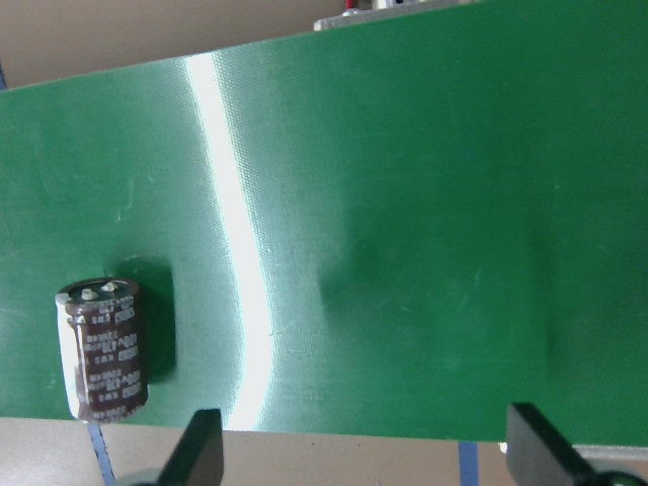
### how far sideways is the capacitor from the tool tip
Left by 0.098 m.

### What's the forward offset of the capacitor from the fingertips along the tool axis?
0.020 m.

